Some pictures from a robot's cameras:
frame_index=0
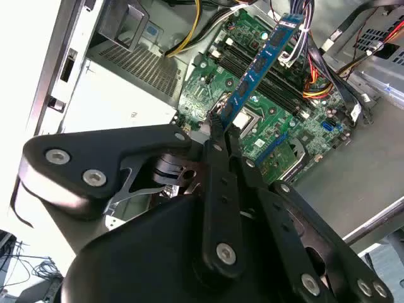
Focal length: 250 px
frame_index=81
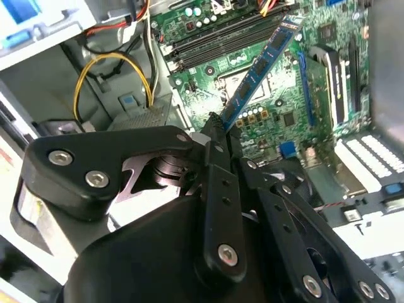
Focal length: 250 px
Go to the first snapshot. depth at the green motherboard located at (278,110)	14.1 in
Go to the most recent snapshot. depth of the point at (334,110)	10.8 in
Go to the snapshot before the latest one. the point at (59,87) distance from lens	7.6 in
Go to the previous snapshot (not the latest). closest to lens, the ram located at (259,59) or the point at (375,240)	the ram located at (259,59)
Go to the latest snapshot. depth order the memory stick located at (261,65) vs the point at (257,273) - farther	the memory stick located at (261,65)
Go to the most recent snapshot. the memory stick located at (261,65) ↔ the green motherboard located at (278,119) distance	8.4 in
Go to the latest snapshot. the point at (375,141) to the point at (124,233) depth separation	11.1 in
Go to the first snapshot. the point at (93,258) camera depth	2.2 in
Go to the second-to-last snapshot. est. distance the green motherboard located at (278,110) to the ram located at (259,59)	8.5 in
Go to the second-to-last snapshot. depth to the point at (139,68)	9.2 in
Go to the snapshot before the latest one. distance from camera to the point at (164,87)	9.1 in
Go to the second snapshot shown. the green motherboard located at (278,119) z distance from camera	13.9 in
